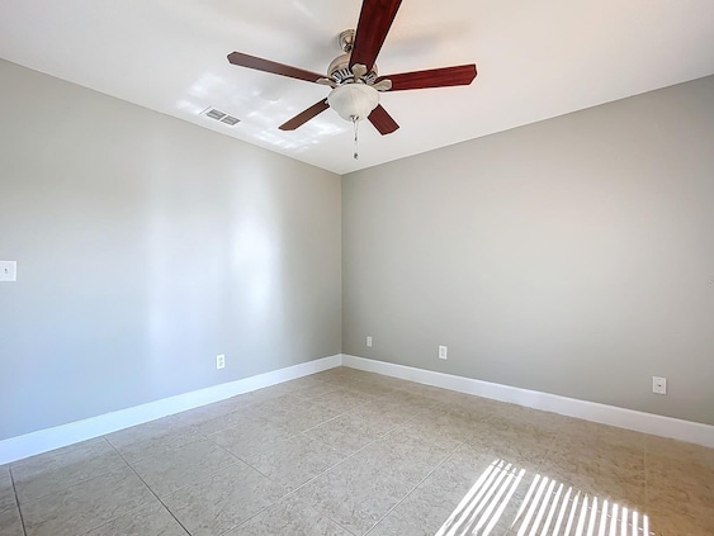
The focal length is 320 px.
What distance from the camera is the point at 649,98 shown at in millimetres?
2429

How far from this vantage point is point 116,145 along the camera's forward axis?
2.45 meters

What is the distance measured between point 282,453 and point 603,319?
8.43 feet

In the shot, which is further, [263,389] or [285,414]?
[263,389]

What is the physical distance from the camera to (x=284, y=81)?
2.26 m

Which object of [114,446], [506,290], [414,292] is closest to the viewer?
[114,446]

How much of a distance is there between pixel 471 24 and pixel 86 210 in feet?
8.99

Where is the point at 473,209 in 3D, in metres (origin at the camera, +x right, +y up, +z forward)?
(1.13, 0.56, 3.21)

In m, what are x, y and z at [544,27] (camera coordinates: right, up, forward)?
(1.01, 1.29, 1.82)

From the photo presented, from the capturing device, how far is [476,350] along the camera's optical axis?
3.14 metres

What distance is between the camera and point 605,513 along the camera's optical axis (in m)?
1.51

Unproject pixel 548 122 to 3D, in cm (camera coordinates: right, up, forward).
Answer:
(161, 122, 282)

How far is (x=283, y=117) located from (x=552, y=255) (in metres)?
2.56

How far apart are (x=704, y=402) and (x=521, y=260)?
1.49 m

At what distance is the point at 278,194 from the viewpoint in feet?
11.7

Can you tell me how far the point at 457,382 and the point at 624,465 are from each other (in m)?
1.44

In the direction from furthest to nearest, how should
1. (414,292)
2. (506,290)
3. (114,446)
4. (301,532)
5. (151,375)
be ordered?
(414,292)
(506,290)
(151,375)
(114,446)
(301,532)

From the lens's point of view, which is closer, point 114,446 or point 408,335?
point 114,446

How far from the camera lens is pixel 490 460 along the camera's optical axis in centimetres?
196

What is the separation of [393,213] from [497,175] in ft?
3.79

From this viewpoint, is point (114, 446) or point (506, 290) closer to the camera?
point (114, 446)

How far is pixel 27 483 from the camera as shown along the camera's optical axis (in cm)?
170

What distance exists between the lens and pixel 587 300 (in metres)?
2.60
